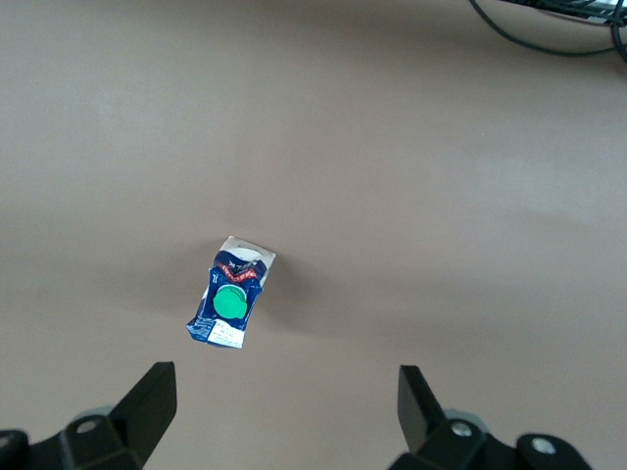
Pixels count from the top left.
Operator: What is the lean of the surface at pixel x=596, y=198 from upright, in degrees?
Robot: 90 deg
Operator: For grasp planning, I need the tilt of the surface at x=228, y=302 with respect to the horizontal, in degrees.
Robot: 6 deg
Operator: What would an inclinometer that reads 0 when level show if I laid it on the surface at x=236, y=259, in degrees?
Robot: 84 deg
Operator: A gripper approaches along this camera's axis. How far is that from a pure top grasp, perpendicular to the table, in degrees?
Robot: 8 deg
